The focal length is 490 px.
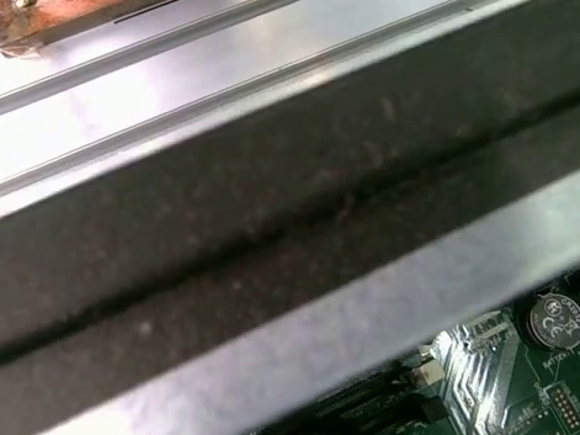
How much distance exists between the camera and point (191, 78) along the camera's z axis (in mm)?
221

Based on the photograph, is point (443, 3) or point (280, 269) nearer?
point (280, 269)

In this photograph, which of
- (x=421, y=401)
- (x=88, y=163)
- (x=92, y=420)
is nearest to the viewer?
(x=92, y=420)

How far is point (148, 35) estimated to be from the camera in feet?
0.743

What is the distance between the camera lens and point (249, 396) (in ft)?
0.097

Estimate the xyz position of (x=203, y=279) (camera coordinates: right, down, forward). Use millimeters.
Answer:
(-5, 4, 31)

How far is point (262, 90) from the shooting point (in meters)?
0.221

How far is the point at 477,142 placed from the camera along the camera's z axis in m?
0.034

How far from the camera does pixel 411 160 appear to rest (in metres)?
0.033

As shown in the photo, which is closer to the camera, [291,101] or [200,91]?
[291,101]

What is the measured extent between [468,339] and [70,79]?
201 millimetres

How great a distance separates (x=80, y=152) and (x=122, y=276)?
200 millimetres

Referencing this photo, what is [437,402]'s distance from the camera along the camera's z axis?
15.4 centimetres

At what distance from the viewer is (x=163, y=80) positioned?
0.220m

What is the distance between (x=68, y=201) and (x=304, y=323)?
0.055 ft

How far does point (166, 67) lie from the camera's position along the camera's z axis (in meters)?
0.222

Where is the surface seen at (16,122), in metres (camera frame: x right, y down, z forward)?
(-0.122, -0.042, 0.212)

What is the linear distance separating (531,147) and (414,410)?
5.86 inches

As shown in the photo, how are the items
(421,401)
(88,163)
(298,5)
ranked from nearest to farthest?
(421,401)
(88,163)
(298,5)

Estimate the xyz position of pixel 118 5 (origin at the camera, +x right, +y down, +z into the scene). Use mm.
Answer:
(-80, -98, 223)

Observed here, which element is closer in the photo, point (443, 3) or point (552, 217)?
point (552, 217)

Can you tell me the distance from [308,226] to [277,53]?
0.209 meters

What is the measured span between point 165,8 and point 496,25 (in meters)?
0.226
